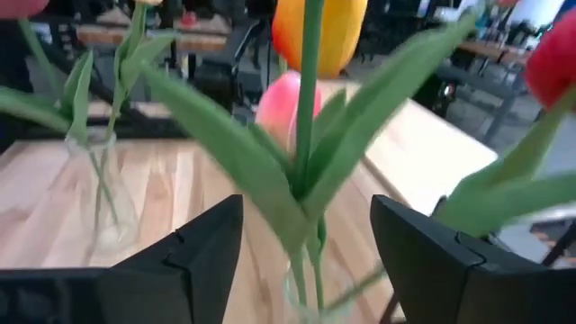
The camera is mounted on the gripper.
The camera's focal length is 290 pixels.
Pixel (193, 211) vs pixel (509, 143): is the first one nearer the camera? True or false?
true

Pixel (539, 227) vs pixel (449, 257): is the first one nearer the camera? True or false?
false

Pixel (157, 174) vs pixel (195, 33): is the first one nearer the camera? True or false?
true

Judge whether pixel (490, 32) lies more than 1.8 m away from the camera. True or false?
true

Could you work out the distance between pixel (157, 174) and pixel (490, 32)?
3.542 m or so.

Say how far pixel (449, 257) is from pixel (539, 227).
They're about 0.291 m apart.

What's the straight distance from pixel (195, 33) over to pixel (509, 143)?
Approximately 2.993 m.

